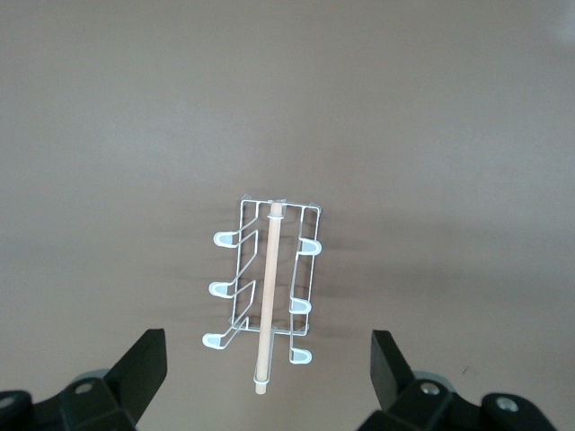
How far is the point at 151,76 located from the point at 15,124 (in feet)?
0.81

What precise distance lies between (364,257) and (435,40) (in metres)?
0.37

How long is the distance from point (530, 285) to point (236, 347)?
53.2 centimetres

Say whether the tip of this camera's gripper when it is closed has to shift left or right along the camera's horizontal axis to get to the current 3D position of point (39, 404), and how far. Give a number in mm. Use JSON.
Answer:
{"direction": "left", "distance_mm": 66}

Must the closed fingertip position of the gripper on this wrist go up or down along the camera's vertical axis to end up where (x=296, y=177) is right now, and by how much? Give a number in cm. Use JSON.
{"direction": "up", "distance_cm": 13.3}

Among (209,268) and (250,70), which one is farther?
(209,268)

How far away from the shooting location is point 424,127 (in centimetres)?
57.7

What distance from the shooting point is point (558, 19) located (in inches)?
21.85

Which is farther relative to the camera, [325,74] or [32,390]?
[32,390]

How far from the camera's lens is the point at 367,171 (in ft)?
1.93

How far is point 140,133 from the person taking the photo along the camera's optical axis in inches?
23.05

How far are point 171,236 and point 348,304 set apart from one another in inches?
13.09

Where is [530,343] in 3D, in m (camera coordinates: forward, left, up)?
(0.618, -0.430, -0.223)

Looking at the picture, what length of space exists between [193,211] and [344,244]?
0.27 m

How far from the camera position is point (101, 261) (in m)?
0.61

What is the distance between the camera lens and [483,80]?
0.57m

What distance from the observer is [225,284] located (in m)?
0.45

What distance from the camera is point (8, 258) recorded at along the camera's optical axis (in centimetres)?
61.2

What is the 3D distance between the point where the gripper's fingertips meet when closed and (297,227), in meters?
0.44

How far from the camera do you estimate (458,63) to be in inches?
22.22

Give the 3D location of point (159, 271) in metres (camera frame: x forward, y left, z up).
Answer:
(0.612, 0.231, -0.092)

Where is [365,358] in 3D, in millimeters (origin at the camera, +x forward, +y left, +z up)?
(626, -135, -252)

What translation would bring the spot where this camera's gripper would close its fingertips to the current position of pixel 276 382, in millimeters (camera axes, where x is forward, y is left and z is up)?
(469, 15, -237)

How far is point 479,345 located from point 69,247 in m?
0.75
